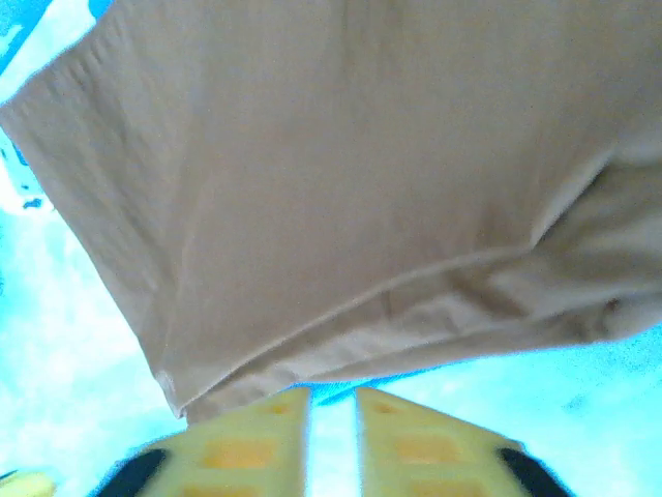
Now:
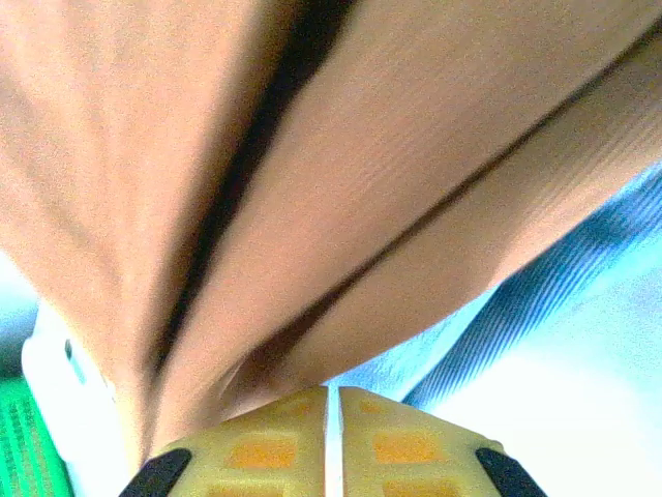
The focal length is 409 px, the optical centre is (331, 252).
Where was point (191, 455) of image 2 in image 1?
on the gripper
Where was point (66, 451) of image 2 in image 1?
[8, 205]
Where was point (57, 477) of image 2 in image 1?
out of view
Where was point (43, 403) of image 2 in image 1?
out of view
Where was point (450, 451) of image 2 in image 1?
on the gripper
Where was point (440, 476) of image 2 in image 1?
on the gripper
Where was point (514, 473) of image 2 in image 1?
on the gripper
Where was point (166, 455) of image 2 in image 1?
on the gripper
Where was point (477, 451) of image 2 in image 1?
on the gripper
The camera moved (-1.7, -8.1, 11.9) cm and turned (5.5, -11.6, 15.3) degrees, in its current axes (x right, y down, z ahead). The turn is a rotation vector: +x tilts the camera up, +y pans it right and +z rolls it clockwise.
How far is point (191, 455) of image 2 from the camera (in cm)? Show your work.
In image 1: it moves with the camera, so can't triangulate
Estimated depth ≈ 6.2 cm
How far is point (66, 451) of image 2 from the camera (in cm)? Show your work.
In image 1: (8, 205)
Lens distortion: small
Without the rotation = (8, 205) rotated by (-5.5, 11.6, -15.3) degrees = (128, 314)
Shift in y = 314 − 451 = -137 px
Pixels from centre = 314 − 252 = 62 px
Depth = (focal length × move down − pixels from centre × move ahead) ÷ shift = (409 × (-8.1) − 62 × 11.9) ÷ (-137) = (-3312.9 − 737.8) ÷ (-137) = -4050.7 ÷ (-137) = 29.6 cm
